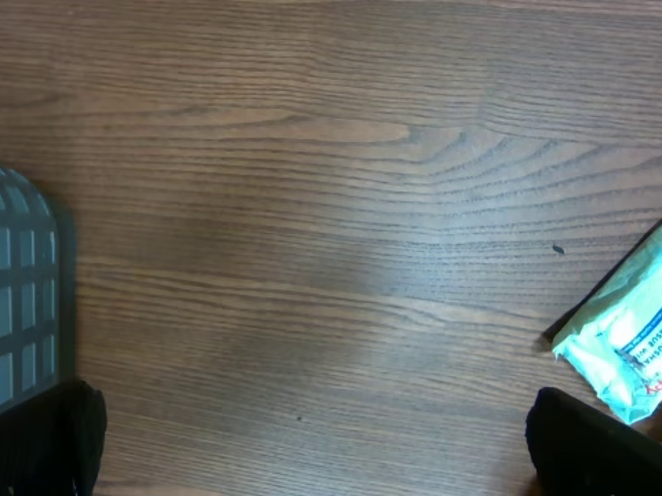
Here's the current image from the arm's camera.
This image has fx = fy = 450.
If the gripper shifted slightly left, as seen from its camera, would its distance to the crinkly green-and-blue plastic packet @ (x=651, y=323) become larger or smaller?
larger

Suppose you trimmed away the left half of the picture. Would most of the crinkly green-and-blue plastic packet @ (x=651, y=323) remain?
yes

